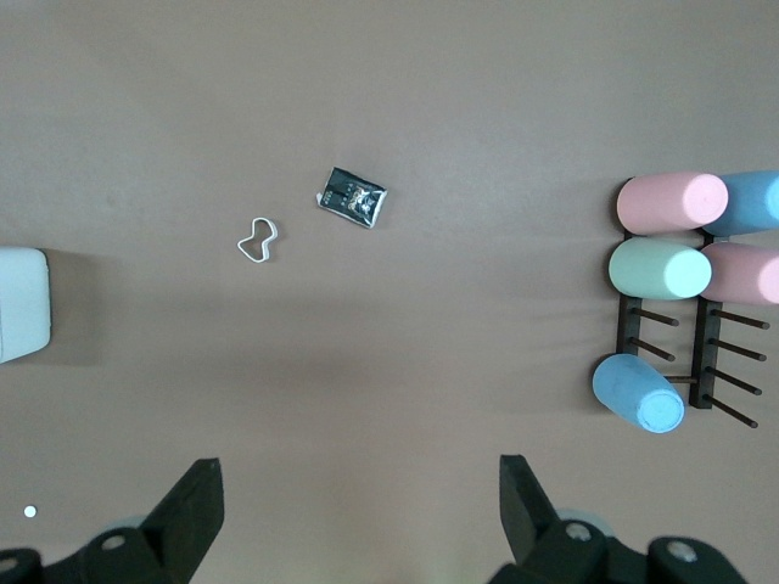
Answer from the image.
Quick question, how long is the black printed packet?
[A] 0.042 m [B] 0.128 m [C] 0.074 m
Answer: C
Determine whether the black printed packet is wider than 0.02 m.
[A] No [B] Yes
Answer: B
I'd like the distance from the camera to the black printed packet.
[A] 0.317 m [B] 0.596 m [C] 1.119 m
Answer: B
